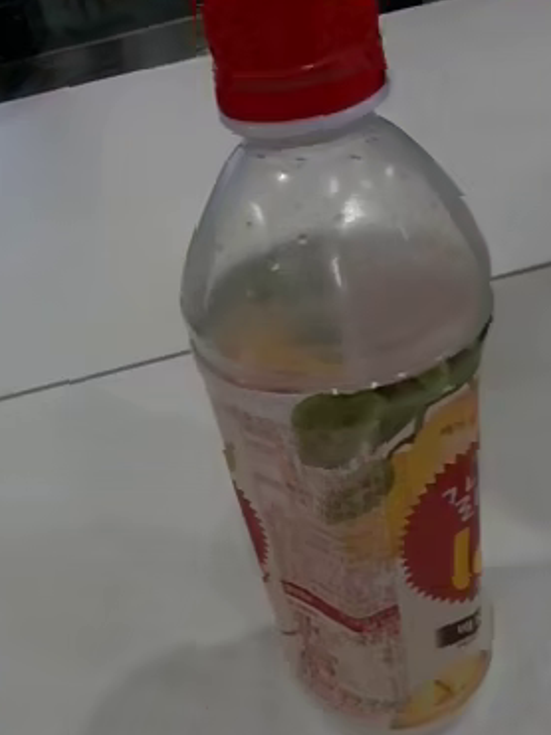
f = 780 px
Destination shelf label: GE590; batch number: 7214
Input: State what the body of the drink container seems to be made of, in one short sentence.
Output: It seems to be made of clear plastic.
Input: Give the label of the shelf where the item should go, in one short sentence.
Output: The item should go to the shelf labeled GE590.
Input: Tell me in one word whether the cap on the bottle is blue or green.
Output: Red
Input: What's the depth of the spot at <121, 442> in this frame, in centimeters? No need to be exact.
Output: Around 38 centimeters.
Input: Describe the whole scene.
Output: A clear drink container with a printed label stands on a pale, smooth surface crossed by a thin dark seam. The label shows green leaves, yellow-orange areas and a jagged-edged emblem. A dark area is visible in the top left corner, and the lighting is dim.
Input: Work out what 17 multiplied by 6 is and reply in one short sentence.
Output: 17 multiplied by 6 is 102.
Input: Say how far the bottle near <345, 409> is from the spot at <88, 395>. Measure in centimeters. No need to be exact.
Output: Around 28 centimeters.
